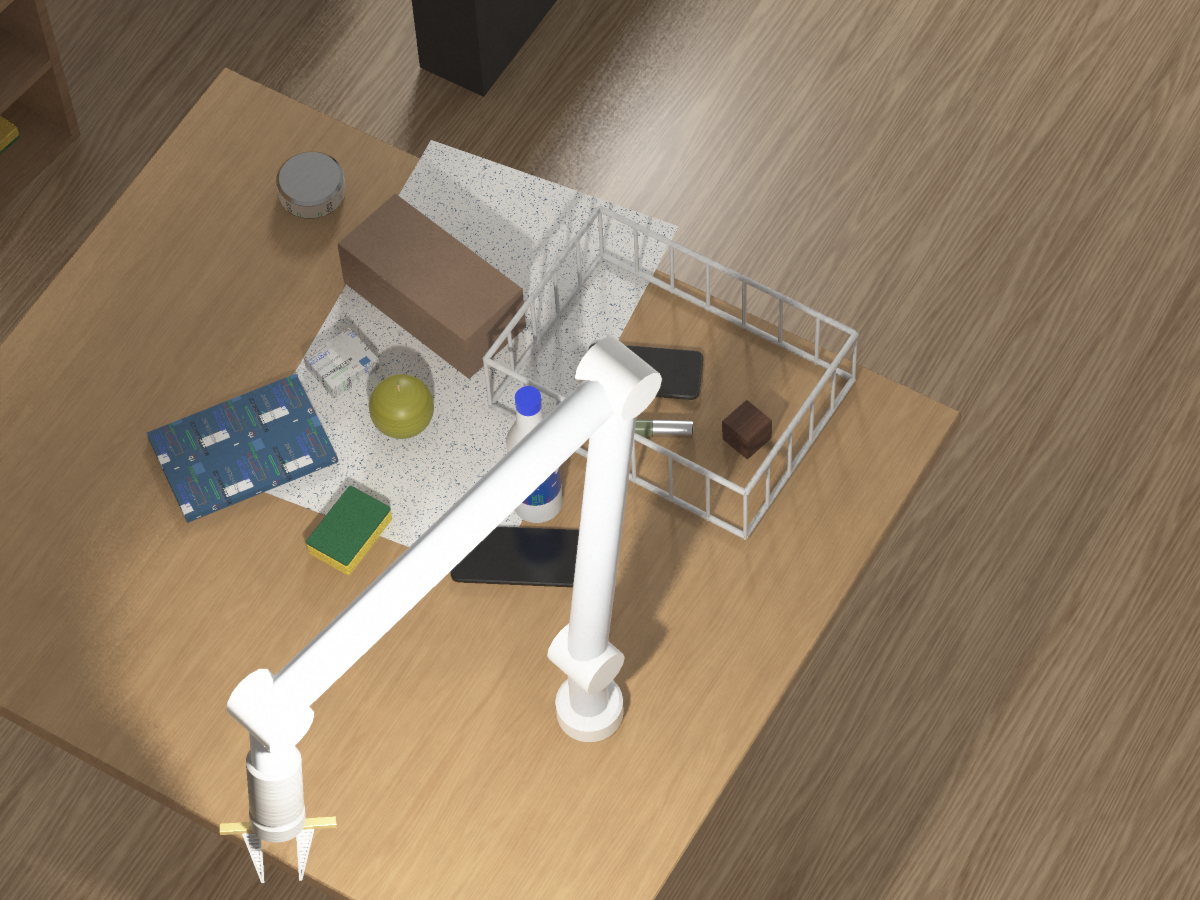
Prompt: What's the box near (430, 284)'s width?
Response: 0.13 meters

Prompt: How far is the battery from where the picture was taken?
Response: 4.07 meters

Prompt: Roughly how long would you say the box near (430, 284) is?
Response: 0.23 meters

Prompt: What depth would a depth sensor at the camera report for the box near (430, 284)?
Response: 4.11 meters

